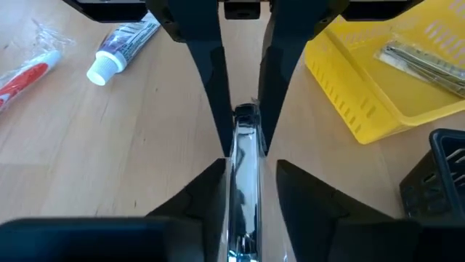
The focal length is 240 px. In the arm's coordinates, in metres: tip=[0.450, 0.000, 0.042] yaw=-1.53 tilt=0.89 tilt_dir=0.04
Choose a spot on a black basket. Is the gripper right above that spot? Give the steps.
Black basket: pixel (433, 184)
Going straight down, the gripper lands at: (254, 170)
Error right in the picture ≈ 0.095 m
Error up in the picture ≈ -0.002 m
Picture right, in the arm's axes = (cos(yaw), sin(yaw)) = (cos(-1.53), sin(-1.53)) = (0.041, -0.999)
Picture up, in the arm's axes = (-sin(yaw), cos(yaw)) = (0.999, 0.041)
Move = error right × picture right + error up × picture up = 0.095 × (0.041, -0.999) + (-0.002) × (0.999, 0.041) = (0.002, -0.095) m
New position = tip + move = (0.450, 0.000) + (0.002, -0.095) = (0.452, -0.095) m
Length of the move = √(0.002² + (-0.095)²) = 0.095 m
Lined up (within 0.02 m)? 0.095 ≥ 0.02, so no
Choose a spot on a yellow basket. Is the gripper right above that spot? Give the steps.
Yellow basket: pixel (385, 102)
Going straight down, the gripper lands at: (254, 170)
Error right in the picture ≈ 0.078 m
Error up in the picture ≈ 0.043 m
Picture right, in the arm's axes = (cos(yaw), sin(yaw)) = (cos(-1.53), sin(-1.53)) = (0.041, -0.999)
Picture up, in the arm's axes = (-sin(yaw), cos(yaw)) = (0.999, 0.041)
Move = error right × picture right + error up × picture up = 0.078 × (0.041, -0.999) + 0.043 × (0.999, 0.041) = (0.046, -0.076) m
New position = tip + move = (0.450, 0.000) + (0.046, -0.076) = (0.496, -0.076) m
Length of the move = √(0.046² + (-0.076)²) = 0.089 m
Lined up (within 0.02 m)? 0.089 ≥ 0.02, so no
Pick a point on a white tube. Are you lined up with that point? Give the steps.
White tube: pixel (121, 46)
Going straight down, the gripper lands at: (254, 170)
Error right in the picture ≈ -0.104 m
Error up in the picture ≈ 0.122 m
Picture right, in the arm's axes = (cos(yaw), sin(yaw)) = (cos(-1.53), sin(-1.53)) = (0.041, -0.999)
Picture up, in the arm's axes = (-sin(yaw), cos(yaw)) = (0.999, 0.041)
Move = error right × picture right + error up × picture up = -0.104 × (0.041, -0.999) + 0.122 × (0.999, 0.041) = (0.118, 0.109) m
New position = tip + move = (0.450, 0.000) + (0.118, 0.109) = (0.568, 0.109) m
Length of the move = √(0.118² + 0.109²) = 0.161 m
Lined up (within 0.02 m)? 0.161 ≥ 0.02, so no
